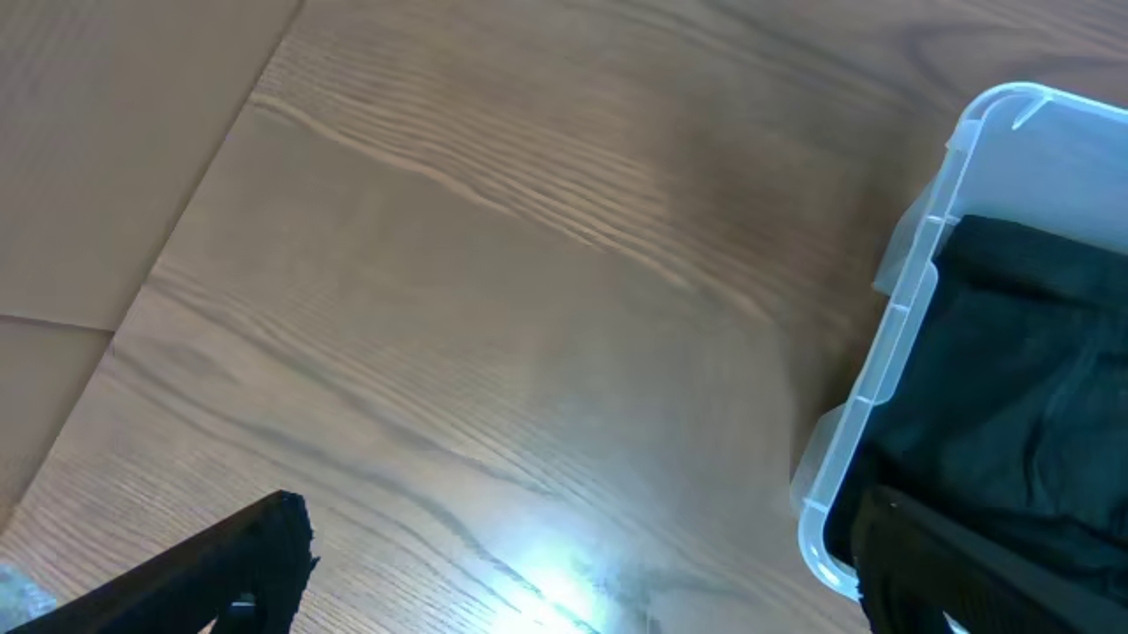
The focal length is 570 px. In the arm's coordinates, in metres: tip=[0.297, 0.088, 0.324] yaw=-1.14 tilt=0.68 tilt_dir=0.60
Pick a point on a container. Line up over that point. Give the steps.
Container: pixel (1031, 173)
Where the gripper would land: (628, 458)
Offset right in the image ~ 0.253 m
Offset up in the image ~ 0.175 m
Image right, in the arm's axes = (cos(yaw), sin(yaw)) = (cos(-1.14), sin(-1.14)) = (0.418, -0.909)
Image up, in the arm's axes = (-sin(yaw), cos(yaw)) = (0.909, 0.418)
Move = offset right * image right + offset up * image up = 0.253 * (0.418, -0.909) + 0.175 * (0.909, 0.418) = (0.265, -0.157) m
Goal = tip + move = (0.297, 0.088) + (0.265, -0.157) = (0.562, -0.069) m
Length of the move = sqrt(0.265**2 + (-0.157)**2) = 0.308 m
Already lined up (within 0.02 m)? 0.308 >= 0.02, so no
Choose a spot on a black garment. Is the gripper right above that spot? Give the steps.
Black garment: pixel (996, 437)
Where the gripper would land: (628, 458)
Offset right in the image ~ 0.221 m
Offset up in the image ~ 0.015 m
Image right, in the arm's axes = (cos(yaw), sin(yaw)) = (cos(-1.14), sin(-1.14)) = (0.418, -0.909)
Image up, in the arm's axes = (-sin(yaw), cos(yaw)) = (0.909, 0.418)
Move = offset right * image right + offset up * image up = 0.221 * (0.418, -0.909) + 0.015 * (0.909, 0.418) = (0.106, -0.195) m
Goal = tip + move = (0.297, 0.088) + (0.106, -0.195) = (0.403, -0.107) m
Length of the move = sqrt(0.106**2 + (-0.195)**2) = 0.222 m
Lined up (within 0.02 m)? 0.222 >= 0.02, so no
